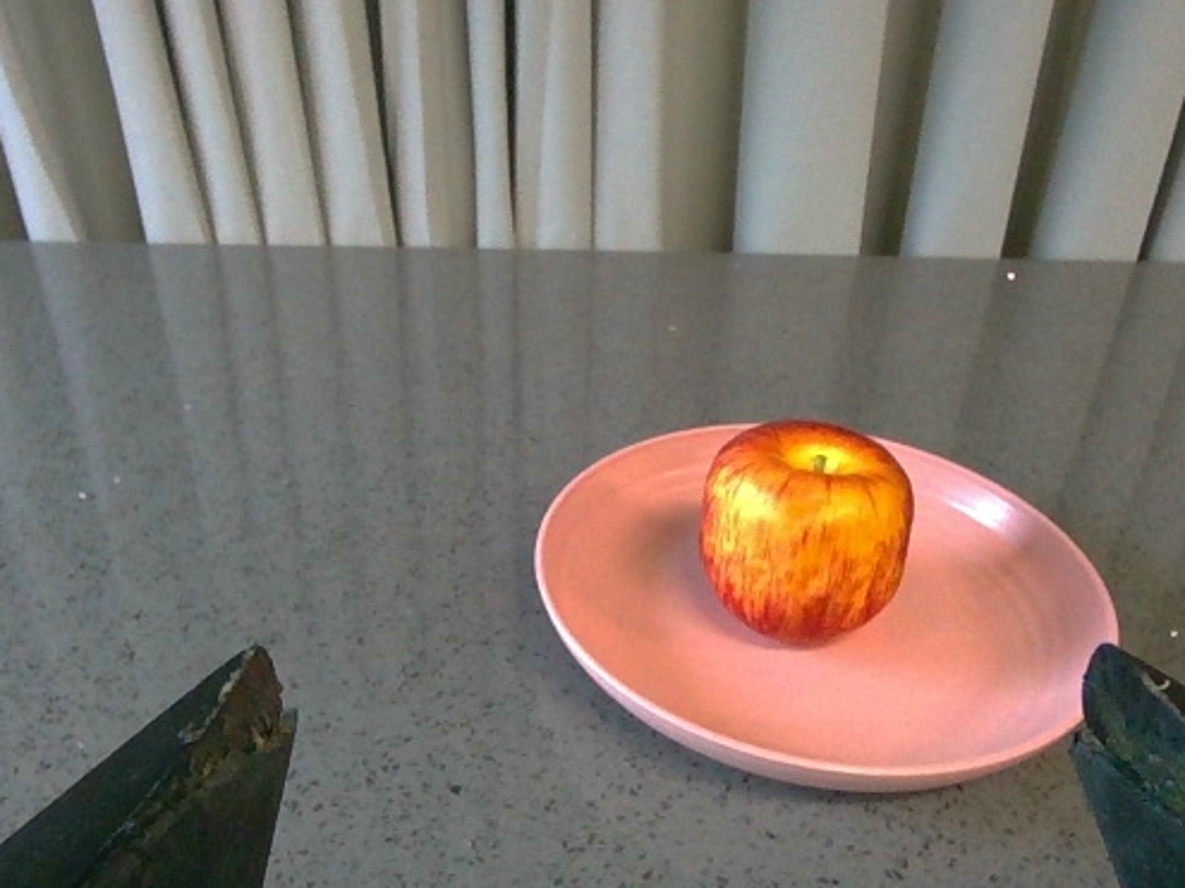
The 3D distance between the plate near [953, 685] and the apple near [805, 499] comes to 84 mm.
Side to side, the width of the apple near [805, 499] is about 65 mm.
